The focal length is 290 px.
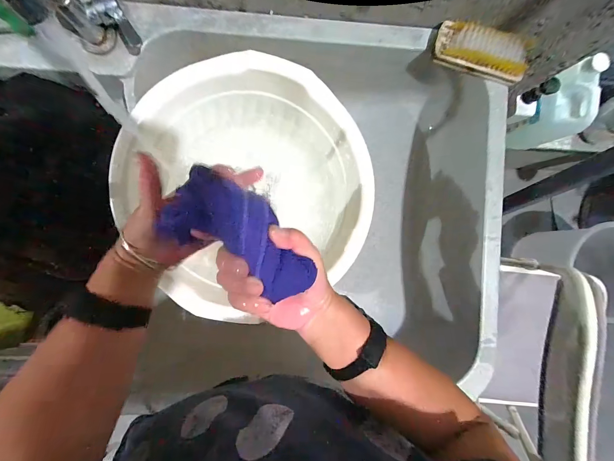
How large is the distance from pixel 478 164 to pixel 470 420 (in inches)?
13.33

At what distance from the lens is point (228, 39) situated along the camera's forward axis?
39.3cm

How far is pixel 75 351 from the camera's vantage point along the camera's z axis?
0.811ft

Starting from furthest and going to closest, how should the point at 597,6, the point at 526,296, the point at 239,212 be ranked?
the point at 526,296
the point at 597,6
the point at 239,212

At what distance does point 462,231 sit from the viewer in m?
0.467

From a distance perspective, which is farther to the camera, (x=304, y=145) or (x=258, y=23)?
(x=304, y=145)

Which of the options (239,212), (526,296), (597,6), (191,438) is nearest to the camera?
(239,212)

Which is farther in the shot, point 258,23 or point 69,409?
point 258,23

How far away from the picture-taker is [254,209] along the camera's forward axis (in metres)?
0.236

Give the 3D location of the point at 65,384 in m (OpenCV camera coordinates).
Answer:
(-0.200, 0.128, 0.238)

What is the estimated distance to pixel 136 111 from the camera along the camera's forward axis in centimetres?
37.5

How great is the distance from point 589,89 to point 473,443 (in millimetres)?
663

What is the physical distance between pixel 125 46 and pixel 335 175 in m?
0.347

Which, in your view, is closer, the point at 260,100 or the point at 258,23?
the point at 258,23

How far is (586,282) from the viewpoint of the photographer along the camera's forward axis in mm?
461

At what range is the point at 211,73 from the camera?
38.8 cm

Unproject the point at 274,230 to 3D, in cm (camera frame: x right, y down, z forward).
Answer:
(-2.6, 0.0, 23.0)

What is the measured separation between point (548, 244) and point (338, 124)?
2.986 feet

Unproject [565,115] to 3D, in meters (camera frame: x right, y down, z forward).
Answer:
(0.519, -0.231, 0.577)

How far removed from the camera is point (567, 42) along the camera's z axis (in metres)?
0.401

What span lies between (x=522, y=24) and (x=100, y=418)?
25.03 inches

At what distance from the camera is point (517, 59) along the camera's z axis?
1.216ft

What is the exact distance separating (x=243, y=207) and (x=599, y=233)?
0.997 m
